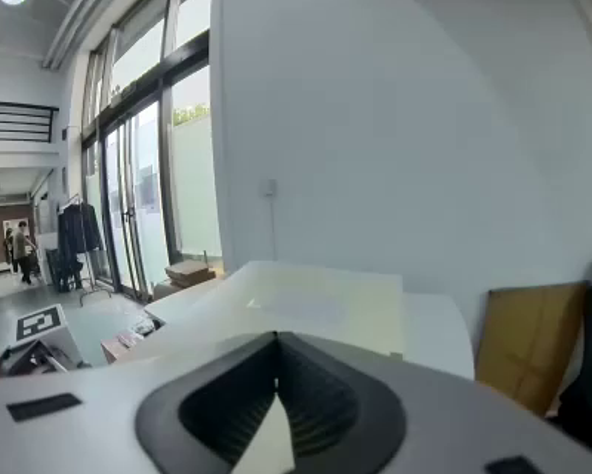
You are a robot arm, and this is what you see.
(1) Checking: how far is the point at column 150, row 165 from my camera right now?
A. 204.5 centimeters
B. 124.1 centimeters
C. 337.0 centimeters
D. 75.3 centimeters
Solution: A
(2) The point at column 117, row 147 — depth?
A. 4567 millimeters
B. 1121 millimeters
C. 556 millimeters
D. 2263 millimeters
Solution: D
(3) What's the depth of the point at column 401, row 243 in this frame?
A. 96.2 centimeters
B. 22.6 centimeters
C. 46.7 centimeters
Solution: A
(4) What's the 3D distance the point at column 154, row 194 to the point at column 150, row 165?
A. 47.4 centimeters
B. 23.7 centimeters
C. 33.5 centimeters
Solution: C
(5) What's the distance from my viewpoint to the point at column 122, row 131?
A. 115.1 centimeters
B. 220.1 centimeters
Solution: B
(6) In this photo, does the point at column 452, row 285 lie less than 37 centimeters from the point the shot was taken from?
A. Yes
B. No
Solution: B
